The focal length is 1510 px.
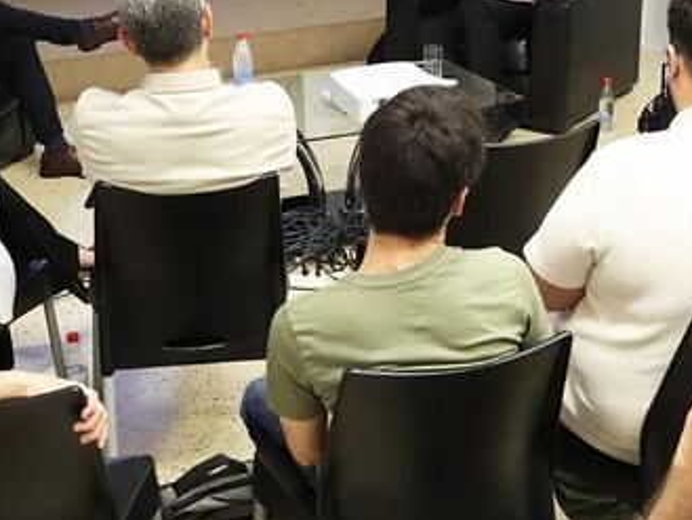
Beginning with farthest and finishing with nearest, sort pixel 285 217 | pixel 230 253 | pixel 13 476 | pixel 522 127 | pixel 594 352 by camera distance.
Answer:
1. pixel 522 127
2. pixel 285 217
3. pixel 230 253
4. pixel 594 352
5. pixel 13 476

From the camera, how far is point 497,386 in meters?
2.22

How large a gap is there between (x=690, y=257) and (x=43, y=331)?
2240mm

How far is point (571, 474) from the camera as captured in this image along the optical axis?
107 inches

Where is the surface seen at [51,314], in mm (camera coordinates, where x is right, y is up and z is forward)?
(-687, -125, 3663)

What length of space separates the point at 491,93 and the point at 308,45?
216 cm

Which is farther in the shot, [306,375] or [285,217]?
[285,217]

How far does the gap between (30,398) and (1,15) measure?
10.6 feet

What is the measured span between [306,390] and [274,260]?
0.85 meters

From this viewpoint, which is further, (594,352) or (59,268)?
(59,268)

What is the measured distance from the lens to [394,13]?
598cm

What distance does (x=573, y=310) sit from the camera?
2.67 metres

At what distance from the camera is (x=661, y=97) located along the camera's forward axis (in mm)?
4479

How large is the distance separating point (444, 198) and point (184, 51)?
1144 mm

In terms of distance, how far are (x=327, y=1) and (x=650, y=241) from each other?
15.8ft

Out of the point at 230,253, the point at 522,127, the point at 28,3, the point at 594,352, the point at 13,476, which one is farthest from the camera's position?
the point at 28,3

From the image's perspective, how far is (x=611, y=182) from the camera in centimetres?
245

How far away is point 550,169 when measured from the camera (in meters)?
3.26

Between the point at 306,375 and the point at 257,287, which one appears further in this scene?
the point at 257,287

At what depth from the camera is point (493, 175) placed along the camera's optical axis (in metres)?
3.17

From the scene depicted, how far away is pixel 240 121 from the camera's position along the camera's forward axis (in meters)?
3.25

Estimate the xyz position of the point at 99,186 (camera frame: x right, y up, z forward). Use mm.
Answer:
(-480, 146, 3034)

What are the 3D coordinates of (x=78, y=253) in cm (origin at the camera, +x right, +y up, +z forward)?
(-61, 2, 358)
